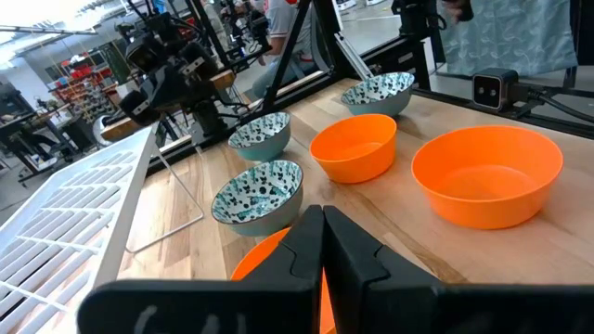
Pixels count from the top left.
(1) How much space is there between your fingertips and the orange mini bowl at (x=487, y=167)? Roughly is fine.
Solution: 29 cm
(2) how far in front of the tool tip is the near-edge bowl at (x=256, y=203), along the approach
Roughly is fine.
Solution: 28 cm
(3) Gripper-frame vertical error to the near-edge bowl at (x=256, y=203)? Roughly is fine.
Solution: 13 cm down
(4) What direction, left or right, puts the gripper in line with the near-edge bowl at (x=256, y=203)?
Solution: left
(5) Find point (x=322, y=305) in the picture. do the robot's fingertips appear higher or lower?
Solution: higher
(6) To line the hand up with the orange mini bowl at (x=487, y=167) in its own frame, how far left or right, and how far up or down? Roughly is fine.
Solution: 20 cm to the right and 5 cm down
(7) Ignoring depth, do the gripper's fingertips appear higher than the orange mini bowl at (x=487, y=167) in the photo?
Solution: no
